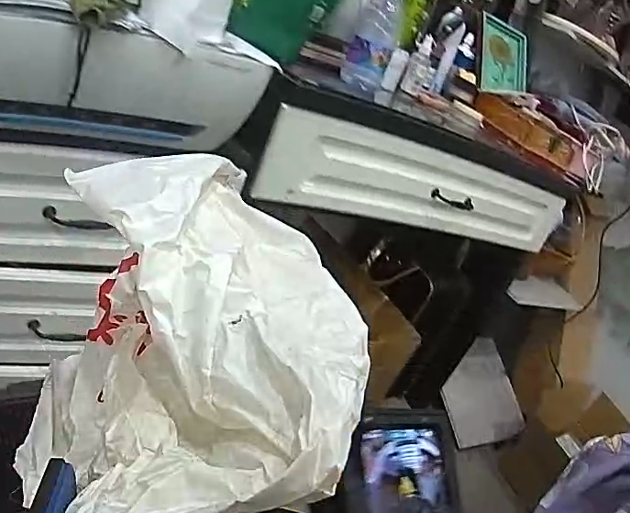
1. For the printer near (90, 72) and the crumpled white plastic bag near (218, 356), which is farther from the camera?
printer
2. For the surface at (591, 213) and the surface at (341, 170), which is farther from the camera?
surface at (591, 213)
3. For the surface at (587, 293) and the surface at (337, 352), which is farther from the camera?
surface at (587, 293)
